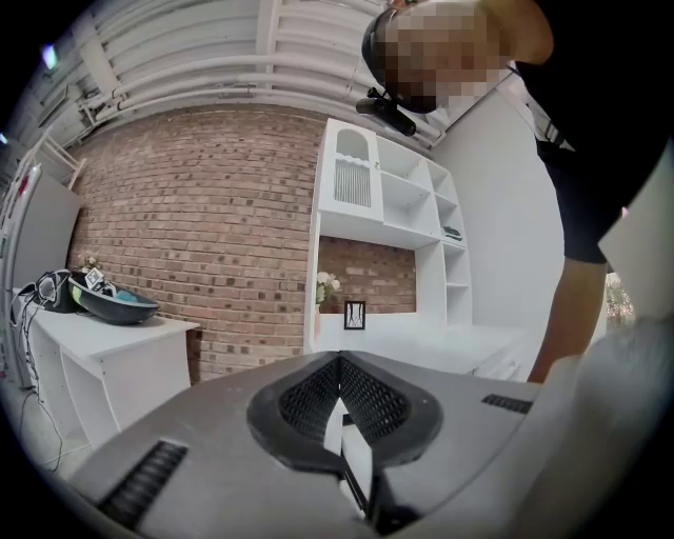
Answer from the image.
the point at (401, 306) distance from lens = 1.079 m
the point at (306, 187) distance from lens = 0.994 m
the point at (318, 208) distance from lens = 0.635 m
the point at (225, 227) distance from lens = 0.804 m
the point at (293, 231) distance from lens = 0.923 m
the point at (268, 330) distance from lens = 0.798 m
